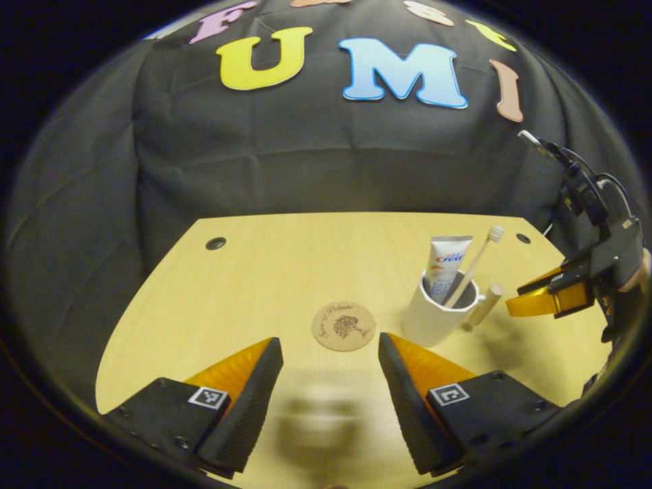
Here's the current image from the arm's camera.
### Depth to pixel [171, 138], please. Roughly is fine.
about 60 centimeters

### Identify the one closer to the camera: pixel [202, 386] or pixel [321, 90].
pixel [202, 386]

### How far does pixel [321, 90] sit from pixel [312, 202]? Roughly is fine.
about 48 centimeters

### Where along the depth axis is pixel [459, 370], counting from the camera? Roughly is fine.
about 8 centimeters

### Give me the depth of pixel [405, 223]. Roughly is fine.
about 69 centimeters

